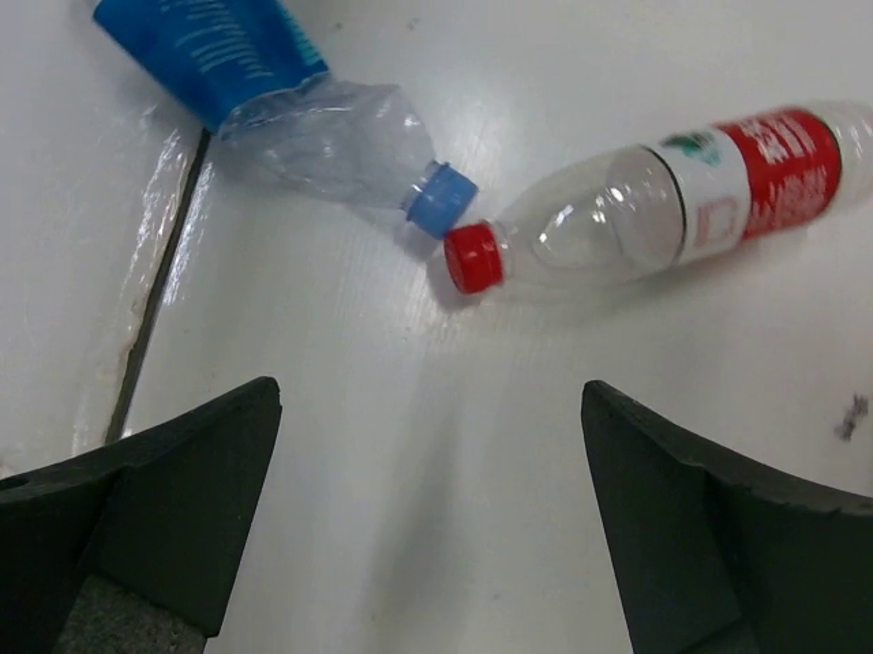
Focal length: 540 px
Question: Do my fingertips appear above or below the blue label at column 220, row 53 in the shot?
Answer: below

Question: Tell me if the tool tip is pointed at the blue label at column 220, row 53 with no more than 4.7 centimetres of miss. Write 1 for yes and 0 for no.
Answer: 0

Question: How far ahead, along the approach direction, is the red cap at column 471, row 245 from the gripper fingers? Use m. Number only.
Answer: 0.098

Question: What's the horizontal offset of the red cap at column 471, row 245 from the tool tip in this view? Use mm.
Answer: 15 right

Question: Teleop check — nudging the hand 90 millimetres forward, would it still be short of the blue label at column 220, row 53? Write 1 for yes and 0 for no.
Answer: 1

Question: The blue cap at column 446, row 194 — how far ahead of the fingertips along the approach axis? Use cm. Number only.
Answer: 11.9

